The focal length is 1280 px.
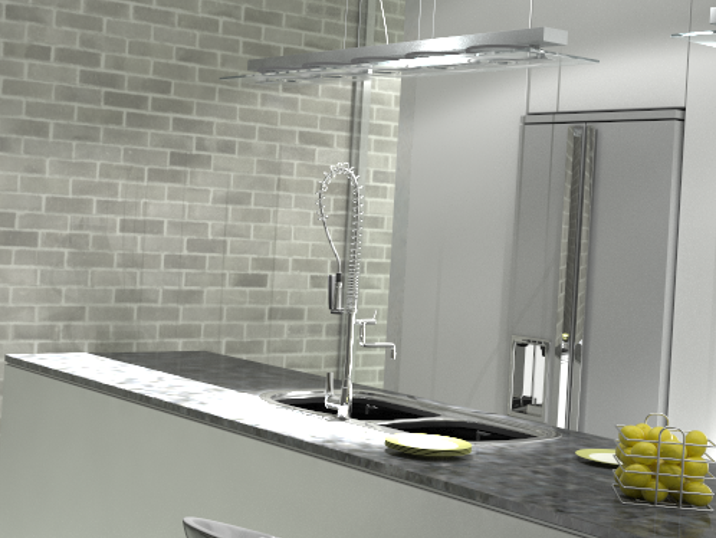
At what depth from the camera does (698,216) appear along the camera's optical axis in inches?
184

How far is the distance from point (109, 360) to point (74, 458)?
0.55 m

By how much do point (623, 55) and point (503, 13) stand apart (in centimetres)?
66

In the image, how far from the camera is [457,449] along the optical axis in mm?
3160

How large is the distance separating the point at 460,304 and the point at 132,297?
1718 mm

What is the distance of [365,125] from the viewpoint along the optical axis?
23.1 feet

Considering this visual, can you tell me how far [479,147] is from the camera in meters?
5.49

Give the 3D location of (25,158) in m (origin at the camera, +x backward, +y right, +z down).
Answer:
(-5.84, -1.56, -0.51)

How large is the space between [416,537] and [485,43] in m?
1.50

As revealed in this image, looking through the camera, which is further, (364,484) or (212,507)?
(212,507)

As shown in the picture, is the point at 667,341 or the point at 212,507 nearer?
the point at 212,507

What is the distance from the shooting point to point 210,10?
21.2ft

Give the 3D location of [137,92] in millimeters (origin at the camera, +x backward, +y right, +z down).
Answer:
(-6216, -1090, -871)

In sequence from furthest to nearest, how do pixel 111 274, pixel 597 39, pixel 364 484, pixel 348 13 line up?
1. pixel 348 13
2. pixel 111 274
3. pixel 597 39
4. pixel 364 484

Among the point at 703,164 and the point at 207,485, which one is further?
the point at 703,164

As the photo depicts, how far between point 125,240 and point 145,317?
0.40 meters

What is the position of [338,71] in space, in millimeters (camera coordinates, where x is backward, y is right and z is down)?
(-4168, -64, -648)

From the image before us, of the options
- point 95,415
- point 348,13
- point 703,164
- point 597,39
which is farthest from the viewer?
point 348,13

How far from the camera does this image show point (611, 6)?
497 cm

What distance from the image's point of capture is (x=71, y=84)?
5.98 meters

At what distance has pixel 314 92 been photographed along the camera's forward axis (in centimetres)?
694

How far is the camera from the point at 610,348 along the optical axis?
4.91 m

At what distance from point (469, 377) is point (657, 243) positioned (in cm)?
112
